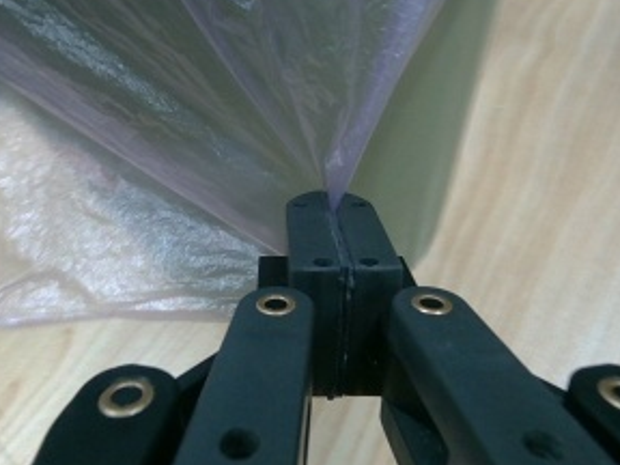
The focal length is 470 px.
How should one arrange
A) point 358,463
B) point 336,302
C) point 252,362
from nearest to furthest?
1. point 252,362
2. point 336,302
3. point 358,463

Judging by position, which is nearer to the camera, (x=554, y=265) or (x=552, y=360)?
(x=552, y=360)

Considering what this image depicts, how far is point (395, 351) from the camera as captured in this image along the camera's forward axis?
0.254ft

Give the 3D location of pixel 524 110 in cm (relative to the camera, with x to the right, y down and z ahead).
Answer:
(12.7, -7.3, 28.2)

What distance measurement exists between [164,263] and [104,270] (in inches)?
1.35

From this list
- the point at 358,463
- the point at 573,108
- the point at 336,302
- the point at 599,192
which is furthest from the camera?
the point at 573,108

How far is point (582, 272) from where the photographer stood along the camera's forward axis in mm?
213

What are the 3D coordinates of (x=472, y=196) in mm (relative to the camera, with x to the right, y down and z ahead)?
(85, -19, 248)

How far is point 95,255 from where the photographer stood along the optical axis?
0.237m

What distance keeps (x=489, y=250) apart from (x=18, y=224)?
0.820 ft

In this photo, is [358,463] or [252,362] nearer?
[252,362]

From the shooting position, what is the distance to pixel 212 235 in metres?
0.224

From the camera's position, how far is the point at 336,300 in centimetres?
8.6

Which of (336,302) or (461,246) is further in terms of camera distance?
(461,246)

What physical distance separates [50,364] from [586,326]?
242mm

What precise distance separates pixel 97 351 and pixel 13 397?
0.139 ft

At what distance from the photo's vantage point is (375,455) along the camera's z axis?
17.8cm

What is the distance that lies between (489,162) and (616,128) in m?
0.073

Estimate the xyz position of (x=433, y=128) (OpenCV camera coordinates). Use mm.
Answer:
(74, -63, 283)

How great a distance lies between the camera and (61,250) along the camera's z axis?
0.242 meters

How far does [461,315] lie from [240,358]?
0.115 ft

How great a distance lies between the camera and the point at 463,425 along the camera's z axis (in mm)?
55

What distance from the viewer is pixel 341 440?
18.3 centimetres
